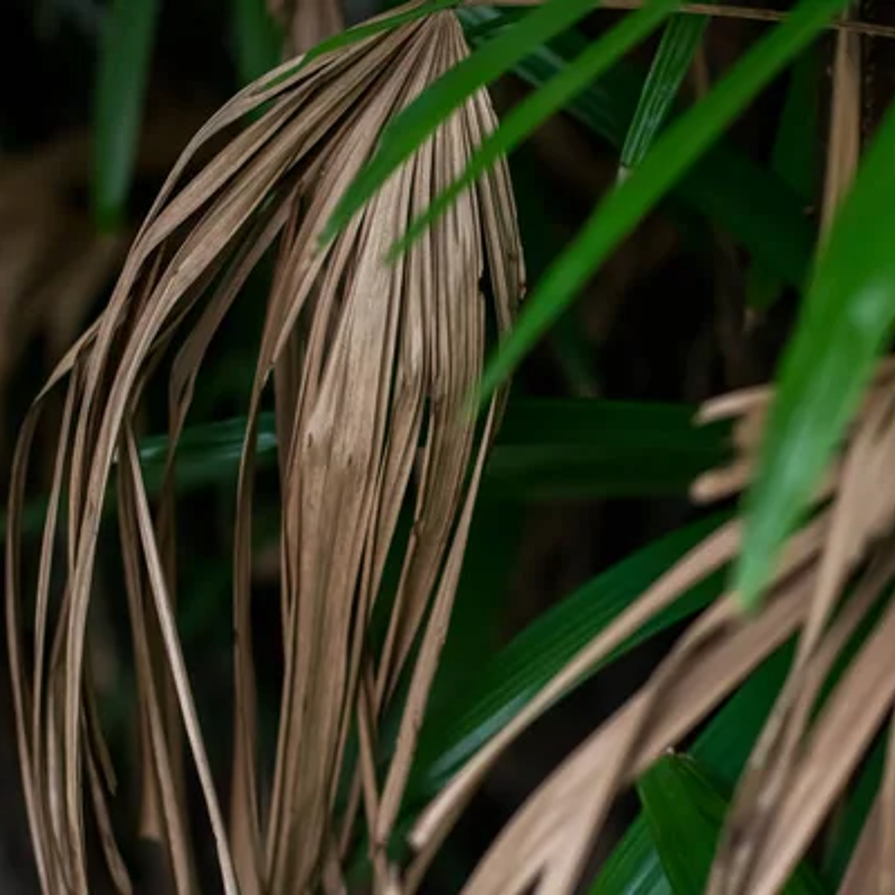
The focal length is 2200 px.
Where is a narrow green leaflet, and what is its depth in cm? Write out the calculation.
Pixel: (553, 654)
Opposite edges: (412, 770), (723, 520)
Size in pixels = √((723 − 412)² + (770 − 520)²) = 399 px
True size ≈ 17.0 cm
Distance from the camera = focal length × true size ÷ size in pixels = 2200 × 17.0 ÷ 399 = 93.7 cm
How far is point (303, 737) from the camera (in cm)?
87.5
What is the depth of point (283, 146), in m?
0.871
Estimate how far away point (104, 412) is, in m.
0.876
